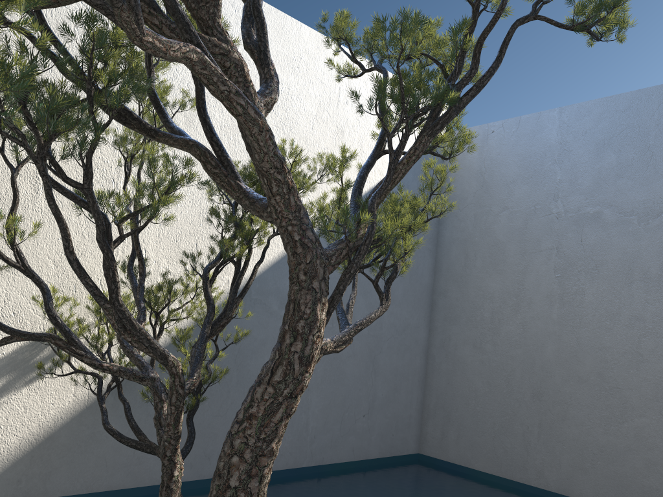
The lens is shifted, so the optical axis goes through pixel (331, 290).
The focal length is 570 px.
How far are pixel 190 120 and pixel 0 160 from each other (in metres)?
1.05

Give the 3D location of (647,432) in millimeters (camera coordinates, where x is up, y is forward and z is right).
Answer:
(-884, 3549, 1956)

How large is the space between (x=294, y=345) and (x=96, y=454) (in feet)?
6.33

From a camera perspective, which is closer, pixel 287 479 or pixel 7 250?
pixel 7 250

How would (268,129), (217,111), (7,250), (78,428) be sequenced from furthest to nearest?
1. (217,111)
2. (78,428)
3. (7,250)
4. (268,129)

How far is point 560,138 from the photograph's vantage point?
165 inches

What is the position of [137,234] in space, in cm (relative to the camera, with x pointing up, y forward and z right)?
(22, 232, -79)

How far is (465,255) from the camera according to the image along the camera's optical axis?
4682mm

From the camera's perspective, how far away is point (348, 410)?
4226mm

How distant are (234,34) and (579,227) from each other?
8.66ft

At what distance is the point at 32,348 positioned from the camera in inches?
109

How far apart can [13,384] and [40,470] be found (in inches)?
17.8

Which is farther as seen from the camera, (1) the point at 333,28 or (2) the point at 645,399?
(2) the point at 645,399

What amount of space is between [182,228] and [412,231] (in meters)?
1.56

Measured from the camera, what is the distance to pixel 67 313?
9.44ft

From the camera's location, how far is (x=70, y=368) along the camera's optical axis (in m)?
2.89

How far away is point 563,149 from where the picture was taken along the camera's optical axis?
13.7ft

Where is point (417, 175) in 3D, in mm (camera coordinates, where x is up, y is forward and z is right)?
(942, 4718, 707)

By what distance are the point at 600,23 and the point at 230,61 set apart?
4.01 ft

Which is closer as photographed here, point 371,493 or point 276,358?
point 276,358

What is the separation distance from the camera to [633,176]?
149 inches

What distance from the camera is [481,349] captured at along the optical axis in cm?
447

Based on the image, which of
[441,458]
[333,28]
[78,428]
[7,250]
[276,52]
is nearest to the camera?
[333,28]
